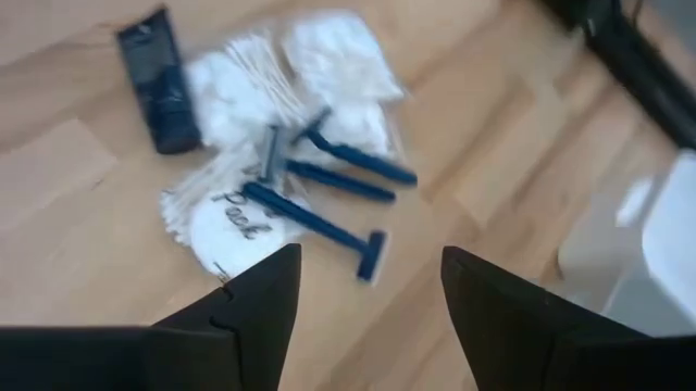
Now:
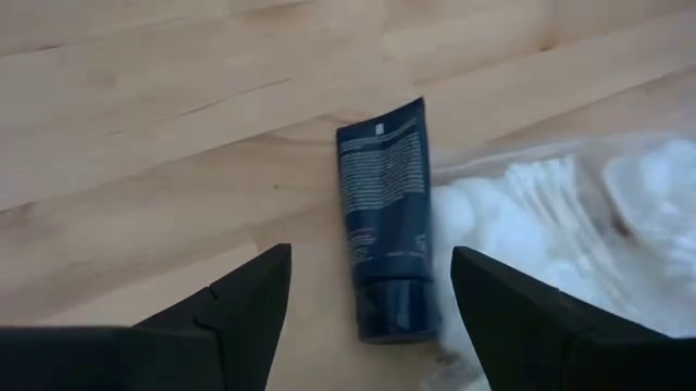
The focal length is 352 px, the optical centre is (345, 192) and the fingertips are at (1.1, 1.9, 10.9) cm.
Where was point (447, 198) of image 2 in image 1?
[194, 67]
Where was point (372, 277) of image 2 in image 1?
[156, 115]
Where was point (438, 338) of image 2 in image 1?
[200, 138]
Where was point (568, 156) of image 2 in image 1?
[264, 30]
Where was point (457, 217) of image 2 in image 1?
[201, 77]
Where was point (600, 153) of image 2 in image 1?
[282, 26]
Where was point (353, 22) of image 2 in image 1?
out of view
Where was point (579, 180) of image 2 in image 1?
[271, 43]
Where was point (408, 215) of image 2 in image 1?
[168, 79]
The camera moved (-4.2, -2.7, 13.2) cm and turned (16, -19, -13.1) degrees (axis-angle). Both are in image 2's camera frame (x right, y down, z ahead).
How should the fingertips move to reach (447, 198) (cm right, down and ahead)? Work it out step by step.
In image 1: (194, 67)
Lens distortion: small
With the camera's turn undone = (194, 67) rotated by (-16, 19, 13.1) degrees = (341, 161)
Parallax in x = 341 - 447 = -106 px
Pixels from centre = 341 - 345 = -4 px
Depth = (focal length * move right - pixels from centre * move ahead) / parallax = (352 * (-4.2) - (-4) * 13.2) / (-106) = (-1478.4 - (-52.8)) / (-106) = -1425.6 / (-106) = 13.4 cm
Right of the camera = (x - centre x) * depth / focal length = (447 - 345) * 13.4 / 352 = 3.9 cm
Down from the camera = (y - centre y) * depth / focal length = (198 - 192) * 13.4 / 352 = 0.2 cm
Offset = (right, down, depth) - fingertips = (3.9, 0.2, 13.4) - (1.1, 1.9, 10.9) = (2.8, -1.7, 2.5) cm
Between the fingers? no
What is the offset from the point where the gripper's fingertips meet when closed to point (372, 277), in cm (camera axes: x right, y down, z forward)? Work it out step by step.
In image 1: (156, 115)
Lens distortion: small
With the camera's turn undone = (156, 115) rotated by (-16, 19, 13.1) degrees = (299, 194)
Parallax in y = 194 - 277 = -83 px
Pixels from centre = 194 - 192 = 2 px
Depth = (focal length * move down - pixels from centre * move ahead) / parallax = (352 * (-2.7) - 2 * 13.2) / (-83) = (-950.4 - 26.4) / (-83) = -976.8 / (-83) = 11.8 cm
Right of the camera = (x - centre x) * depth / focal length = (372 - 345) * 11.8 / 352 = 0.9 cm
Down from the camera = (y - centre y) * depth / focal length = (277 - 192) * 11.8 / 352 = 2.8 cm
Offset = (right, down, depth) - fingertips = (0.9, 2.8, 11.8) - (1.1, 1.9, 10.9) = (-0.2, 0.9, 0.9) cm
Between the fingers? maybe
